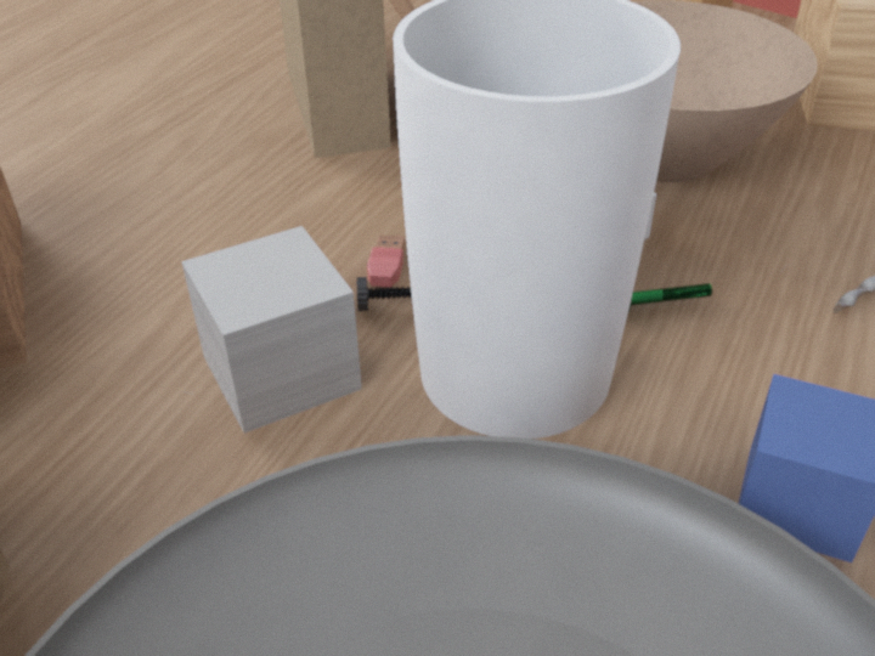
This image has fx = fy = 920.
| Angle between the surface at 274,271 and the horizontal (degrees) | 0 |
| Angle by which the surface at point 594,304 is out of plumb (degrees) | 2 |
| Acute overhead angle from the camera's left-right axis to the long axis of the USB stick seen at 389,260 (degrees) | 83 |
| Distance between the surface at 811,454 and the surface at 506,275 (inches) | 4.2 |
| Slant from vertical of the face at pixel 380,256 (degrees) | 90 |
